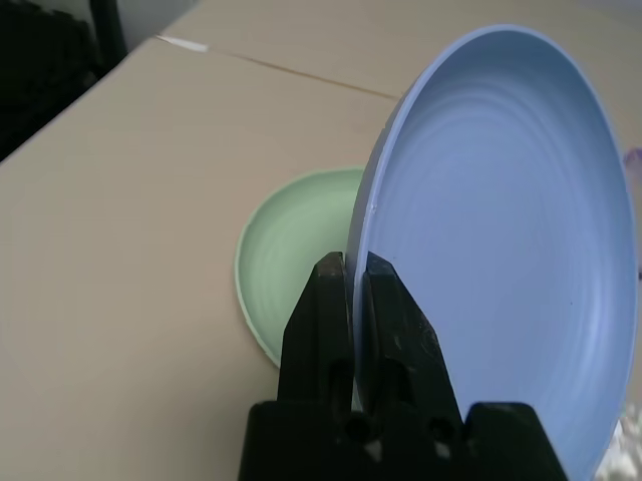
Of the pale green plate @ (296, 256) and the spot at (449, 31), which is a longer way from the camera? It would be the spot at (449, 31).
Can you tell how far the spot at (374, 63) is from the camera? Maybe 49.7 centimetres.
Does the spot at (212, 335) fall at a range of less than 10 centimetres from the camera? no
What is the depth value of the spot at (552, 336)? The spot at (552, 336) sits about 18.4 centimetres away.
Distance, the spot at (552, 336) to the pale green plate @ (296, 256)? ~15.5 centimetres
